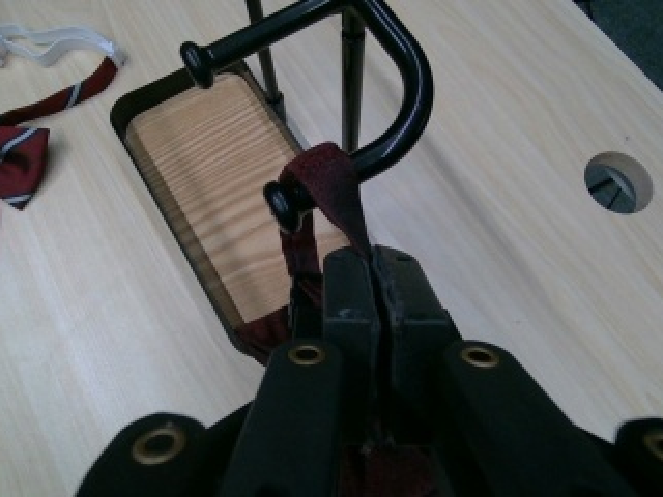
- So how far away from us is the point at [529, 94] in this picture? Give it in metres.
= 0.347
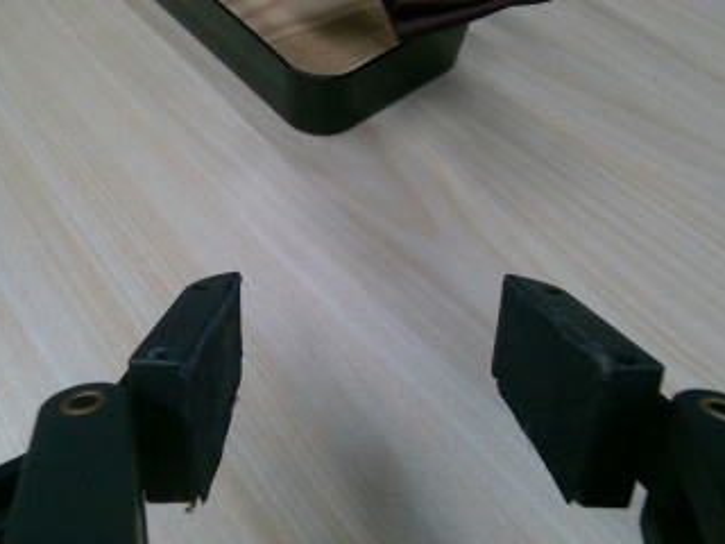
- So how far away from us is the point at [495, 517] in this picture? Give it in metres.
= 0.140
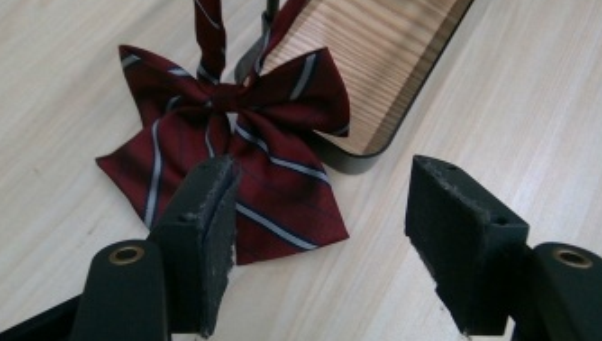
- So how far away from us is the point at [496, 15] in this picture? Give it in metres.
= 0.292
